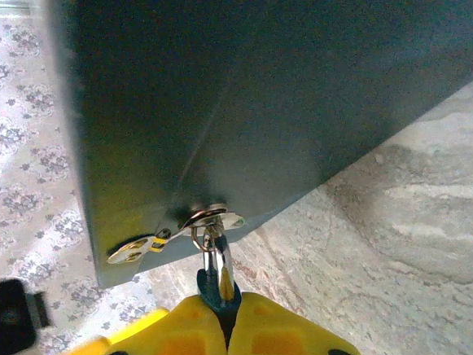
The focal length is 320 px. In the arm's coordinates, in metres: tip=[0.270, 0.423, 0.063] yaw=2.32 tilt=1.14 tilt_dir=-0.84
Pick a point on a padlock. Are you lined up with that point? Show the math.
Padlock: at (212, 291)
Where the gripper would land, going straight down: (339, 274)
Error right in the image ≈ 0.002 m
Error up in the image ≈ 0.014 m (measured parallel to the ground, though from here the point appears below the landing spot)
Image right, in the arm's axes = (cos(yaw), sin(yaw)) = (cos(2.32), sin(2.32)) = (-0.681, 0.732)
Image up, in the arm's axes = (-sin(yaw), cos(yaw)) = (-0.732, -0.681)
Move = error right × image right + error up × image up = 0.002 × (-0.681, 0.732) + 0.014 × (-0.732, -0.681) = (-0.012, -0.008) m
Target = tip + move = (0.270, 0.423) + (-0.012, -0.008) = (0.258, 0.415) m
Length of the move = √((-0.012)² + (-0.008)²) = 0.014 m
Lined up (within 0.02 m)? 0.014 < 0.02, so yes
